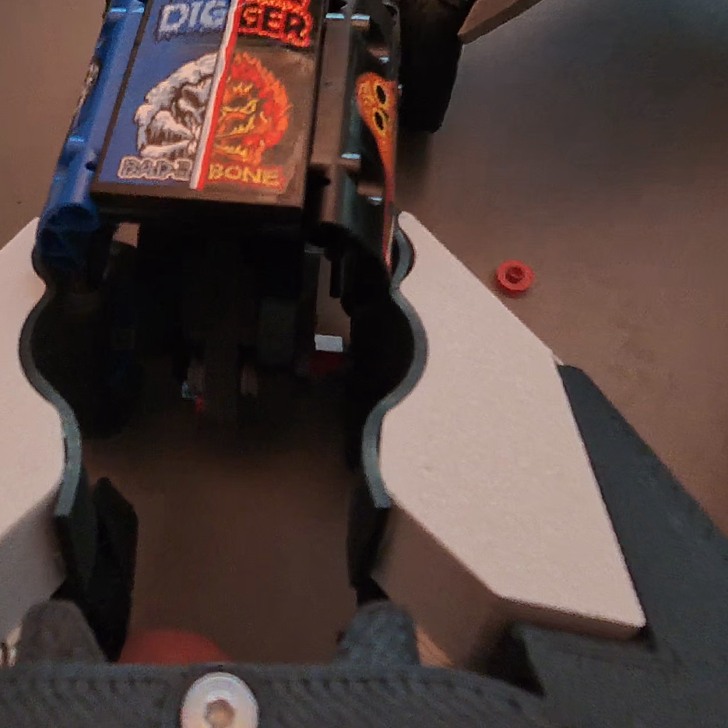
I need the actual distance from the spot at (134, 172) to the lego monster truck at (221, 60), not the on-screen one. In inches, please.
about 1.0 inches
In this picture, how far from the camera is the lego monster truck at (221, 60)? In inches, please.
about 3.8 inches
Please report the distance between the lens and the spot at (134, 172). In inches, please.
about 3.4 inches
Please report the distance between the lens and the spot at (77, 89). In inches, please.
about 8.7 inches
What distance is the spot at (480, 271) from the camera at? In inches, please.
about 8.5 inches
So how far away from us is the spot at (383, 424) in this picture? In inches, please.
about 3.3 inches
Camera-to-spot at (312, 25) range? In inches, please.
about 4.0 inches
